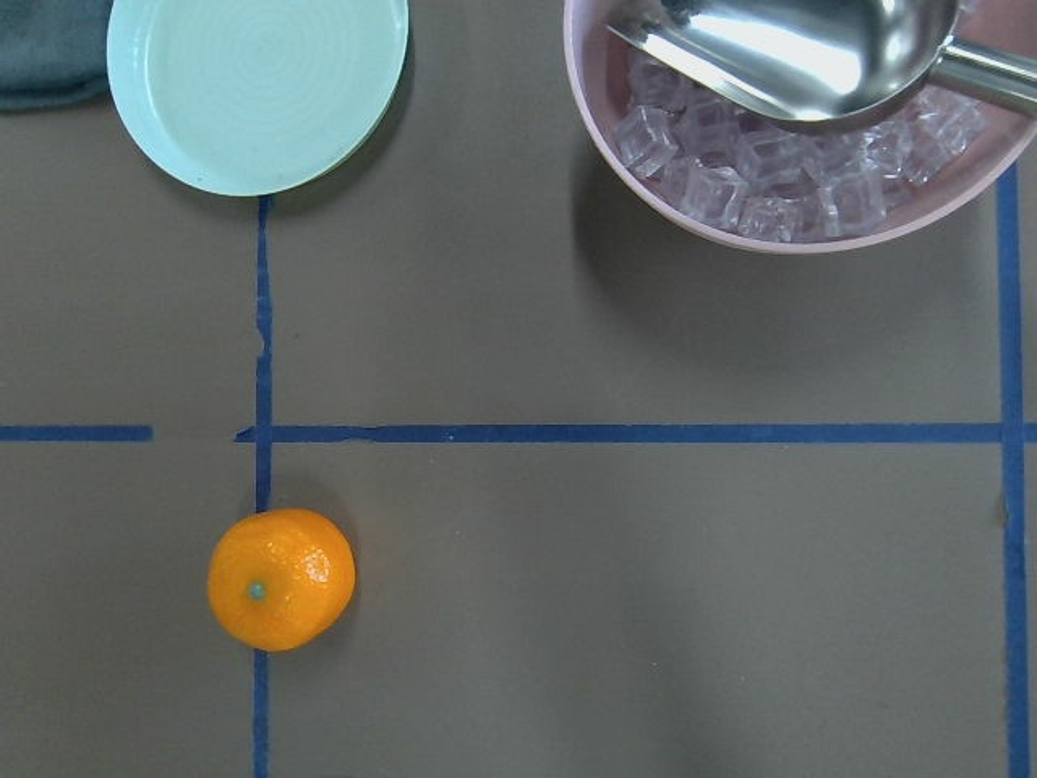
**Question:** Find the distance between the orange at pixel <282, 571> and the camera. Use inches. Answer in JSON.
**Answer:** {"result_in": 14.9}

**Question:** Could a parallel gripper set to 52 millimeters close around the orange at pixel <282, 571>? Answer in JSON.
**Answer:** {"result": false}

